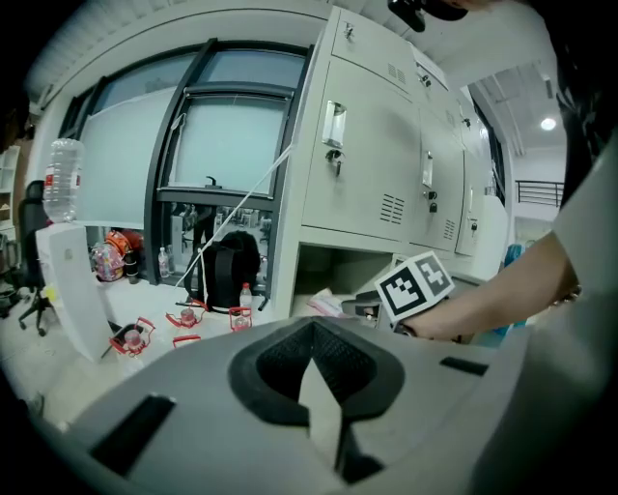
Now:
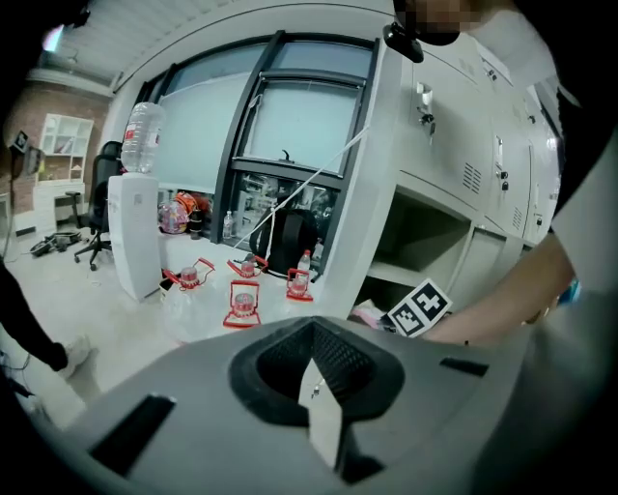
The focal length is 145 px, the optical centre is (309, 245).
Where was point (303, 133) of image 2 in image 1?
[229, 154]
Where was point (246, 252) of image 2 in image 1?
[186, 293]
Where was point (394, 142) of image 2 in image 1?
[292, 193]
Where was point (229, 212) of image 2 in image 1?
[162, 248]
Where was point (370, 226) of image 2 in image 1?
[277, 289]
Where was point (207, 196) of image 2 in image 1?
[138, 232]
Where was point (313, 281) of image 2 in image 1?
[260, 309]
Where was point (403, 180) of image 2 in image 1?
[305, 235]
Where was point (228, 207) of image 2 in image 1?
[160, 243]
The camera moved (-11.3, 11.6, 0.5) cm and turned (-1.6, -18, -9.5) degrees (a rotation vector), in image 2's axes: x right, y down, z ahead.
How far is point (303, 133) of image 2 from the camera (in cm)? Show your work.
Same point in image 1: (229, 154)
Lens distortion: too large to triangulate
Depth by eye ≈ 90.4 cm
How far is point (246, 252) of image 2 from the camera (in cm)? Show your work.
Same point in image 1: (186, 293)
Lens distortion: too large to triangulate
Depth by eye ≈ 108.7 cm
